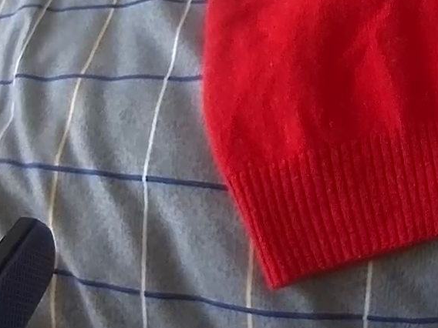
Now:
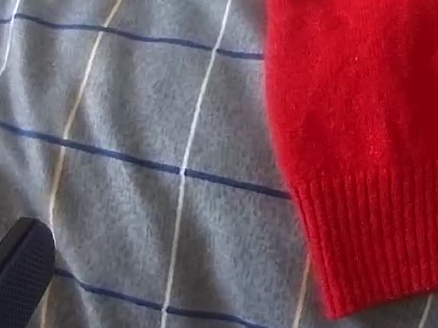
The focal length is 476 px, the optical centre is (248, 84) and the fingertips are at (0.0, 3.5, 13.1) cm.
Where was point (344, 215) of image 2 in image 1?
[271, 197]
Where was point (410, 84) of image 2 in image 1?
[320, 79]
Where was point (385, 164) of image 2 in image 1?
[302, 150]
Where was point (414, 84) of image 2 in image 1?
[324, 78]
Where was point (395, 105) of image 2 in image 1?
[307, 99]
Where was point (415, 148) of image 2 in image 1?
[329, 132]
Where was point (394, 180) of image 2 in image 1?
[312, 163]
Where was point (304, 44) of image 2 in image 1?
[231, 61]
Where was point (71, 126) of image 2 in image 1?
[60, 155]
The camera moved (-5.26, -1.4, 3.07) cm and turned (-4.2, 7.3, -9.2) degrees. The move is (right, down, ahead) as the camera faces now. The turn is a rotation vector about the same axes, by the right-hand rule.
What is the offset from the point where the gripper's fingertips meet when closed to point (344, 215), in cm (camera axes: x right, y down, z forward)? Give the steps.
Match in image 1: (271, 197)
Lens distortion: small
With the camera's turn undone = (271, 197) rotated by (4.2, -7.3, 9.2) degrees = (195, 159)
Disparity in x = 195 - 344 = -149 px
Pixels from centre = 195 - 248 = -53 px
Depth = (focal length * move right - pixels from centre * move ahead) / disparity = (476 * (-5.26) - (-53) * 3.07) / (-149) = (-2503.76 - (-162.71)) / (-149) = -2341.05 / (-149) = 15.7 cm
Right of the camera ~ 3.3 cm
Down from the camera ~ 4.5 cm
From the fingertips = (right, down, depth) - fingertips = (3.3, 4.5, 15.7) - (0.0, 3.5, 13.1) = (3.3, 1.0, 2.6) cm
Would the fingertips close on that exact spot? no
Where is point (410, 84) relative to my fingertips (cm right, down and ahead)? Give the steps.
Match in image 1: (320, 79)
Lens distortion: small
With the camera's turn undone = (320, 79) rotated by (4.2, -7.3, 9.2) degrees = (262, 51)
Disparity in x = 262 - 410 = -148 px
Pixels from centre = 262 - 248 = 14 px
Depth = (focal length * move right - pixels from centre * move ahead) / disparity = (476 * (-5.26) - 14 * 3.07) / (-148) = (-2503.76 - 42.98) / (-148) = -2546.74 / (-148) = 17.2 cm
Right of the camera ~ 6.1 cm
Down from the camera ~ 0.0 cm
From the fingertips = (right, down, depth) - fingertips = (6.1, 0.0, 17.2) - (0.0, 3.5, 13.1) = (6.1, -3.5, 4.1) cm
Would the fingertips close on that exact spot? no
